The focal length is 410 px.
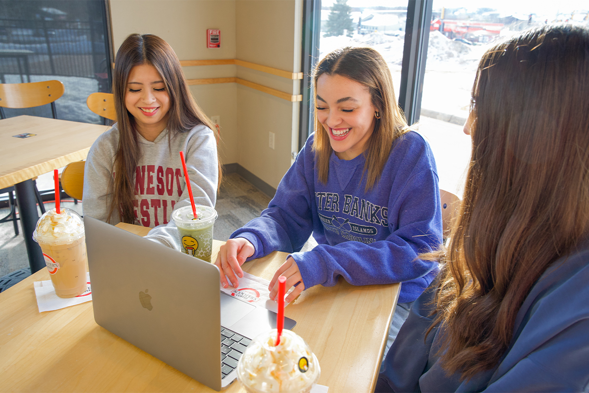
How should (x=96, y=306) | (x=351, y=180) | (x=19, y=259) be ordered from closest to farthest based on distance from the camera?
(x=96, y=306) → (x=351, y=180) → (x=19, y=259)

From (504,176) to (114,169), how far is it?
1.21 m

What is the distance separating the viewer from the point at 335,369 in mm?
693

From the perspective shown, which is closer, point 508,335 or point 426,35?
point 508,335

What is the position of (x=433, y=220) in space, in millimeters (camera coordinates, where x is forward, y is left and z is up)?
(1025, -347, -61)

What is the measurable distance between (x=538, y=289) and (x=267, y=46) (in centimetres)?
273

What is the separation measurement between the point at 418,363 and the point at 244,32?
2.97 meters

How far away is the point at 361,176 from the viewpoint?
1204 mm

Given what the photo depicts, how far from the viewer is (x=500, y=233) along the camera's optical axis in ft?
2.32

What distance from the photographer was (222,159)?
363 cm

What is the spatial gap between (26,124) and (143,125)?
1.27m

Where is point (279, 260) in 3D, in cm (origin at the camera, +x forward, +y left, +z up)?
(106, 4, -16)

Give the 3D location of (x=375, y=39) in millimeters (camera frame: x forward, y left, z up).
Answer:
(2287, -451, 876)

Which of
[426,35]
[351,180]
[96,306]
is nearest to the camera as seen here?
[96,306]

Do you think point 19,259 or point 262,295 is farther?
point 19,259

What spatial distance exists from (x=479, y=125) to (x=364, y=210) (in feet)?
1.71

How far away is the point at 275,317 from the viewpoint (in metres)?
0.83

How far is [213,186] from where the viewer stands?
1.38 metres

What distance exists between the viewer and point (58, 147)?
6.31ft

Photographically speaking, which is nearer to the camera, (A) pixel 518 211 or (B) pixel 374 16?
(A) pixel 518 211

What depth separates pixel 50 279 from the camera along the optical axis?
954 mm

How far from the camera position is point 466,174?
2.65ft

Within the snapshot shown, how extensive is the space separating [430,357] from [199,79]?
2935 millimetres
